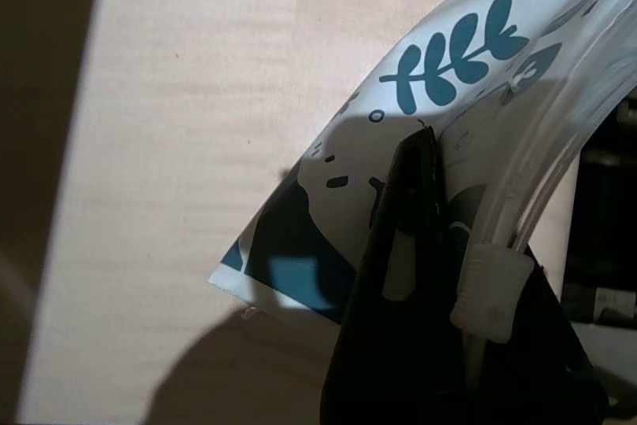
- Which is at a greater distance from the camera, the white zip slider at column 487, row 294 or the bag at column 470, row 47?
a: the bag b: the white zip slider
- a
